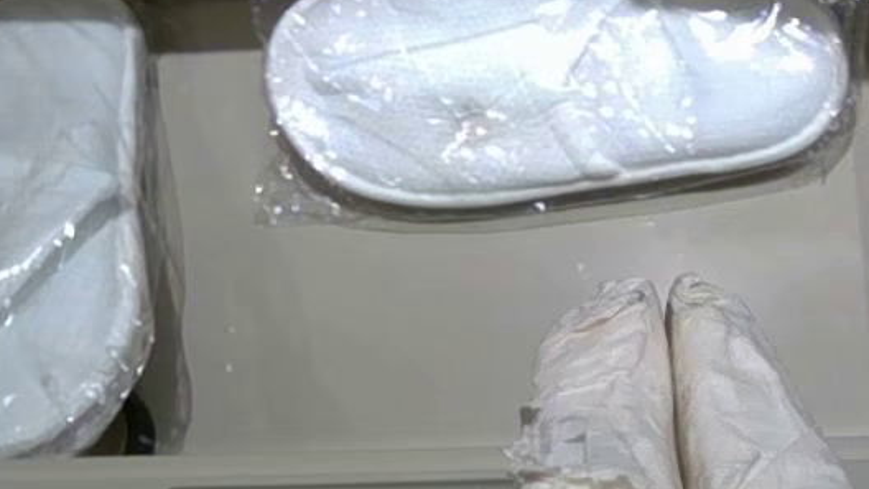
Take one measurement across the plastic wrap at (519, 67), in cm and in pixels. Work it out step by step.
Actual span ≈ 28.8 cm
Opposite edges: (266, 80), (861, 50)
Span in the image = √((861 − 266)² + (80 − 50)²) = 596 px
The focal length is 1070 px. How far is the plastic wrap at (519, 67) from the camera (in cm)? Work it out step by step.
Depth = focal length × actual span / span in the image = 1070 × 28.8 / 596 = 51.7 cm
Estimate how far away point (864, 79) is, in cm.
53.8
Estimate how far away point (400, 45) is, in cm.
50.9
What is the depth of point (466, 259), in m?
0.53
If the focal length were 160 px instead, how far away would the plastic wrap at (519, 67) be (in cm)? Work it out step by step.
Depth = focal length × actual span / span in the image = 160 × 28.8 / 596 = 7.7 cm
